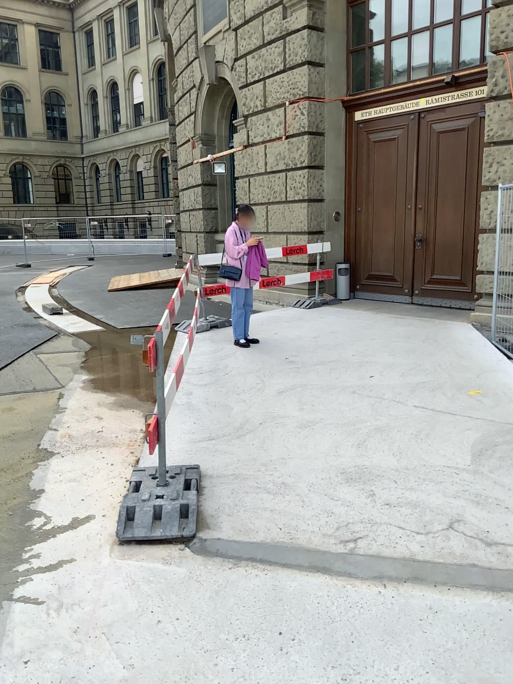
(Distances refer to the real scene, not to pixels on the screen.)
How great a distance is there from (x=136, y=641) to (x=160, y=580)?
1.28 feet

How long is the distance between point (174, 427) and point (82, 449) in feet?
2.20

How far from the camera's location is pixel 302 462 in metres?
3.69

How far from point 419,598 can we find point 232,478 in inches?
54.1

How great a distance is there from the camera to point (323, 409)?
459 cm

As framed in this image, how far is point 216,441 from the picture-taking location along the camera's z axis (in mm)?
4047

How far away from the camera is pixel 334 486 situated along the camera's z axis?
3.36m

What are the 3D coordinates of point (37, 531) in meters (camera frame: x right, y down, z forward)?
(-1.15, 1.00, 2.96)

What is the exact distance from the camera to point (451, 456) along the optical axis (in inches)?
147

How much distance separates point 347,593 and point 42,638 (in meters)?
1.25

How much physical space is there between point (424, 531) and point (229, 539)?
99cm

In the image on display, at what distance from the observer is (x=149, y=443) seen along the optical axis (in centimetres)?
312

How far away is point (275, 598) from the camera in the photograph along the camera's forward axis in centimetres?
243

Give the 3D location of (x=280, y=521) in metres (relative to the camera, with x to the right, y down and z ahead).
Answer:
(0.12, 0.96, 3.00)

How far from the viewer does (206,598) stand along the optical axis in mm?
2426

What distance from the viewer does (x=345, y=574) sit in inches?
102

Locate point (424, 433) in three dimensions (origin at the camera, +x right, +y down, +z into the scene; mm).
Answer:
(1205, 669, 4098)
